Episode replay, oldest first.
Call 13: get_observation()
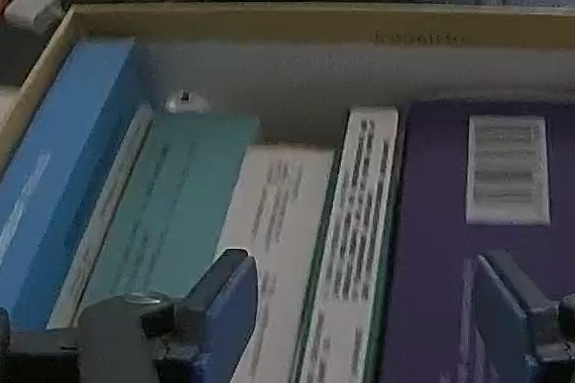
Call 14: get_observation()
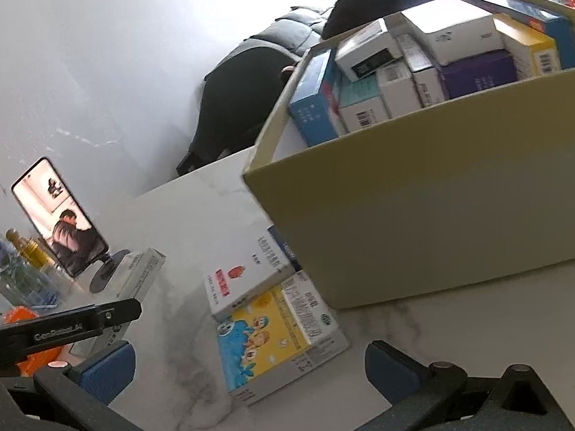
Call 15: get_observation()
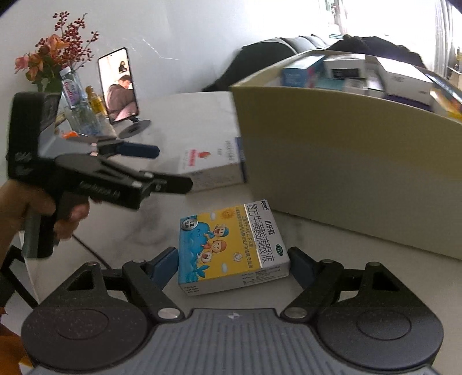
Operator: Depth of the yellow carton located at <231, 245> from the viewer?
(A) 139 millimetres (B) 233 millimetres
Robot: A
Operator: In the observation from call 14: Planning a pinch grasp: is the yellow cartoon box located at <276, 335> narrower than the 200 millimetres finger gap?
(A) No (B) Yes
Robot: B
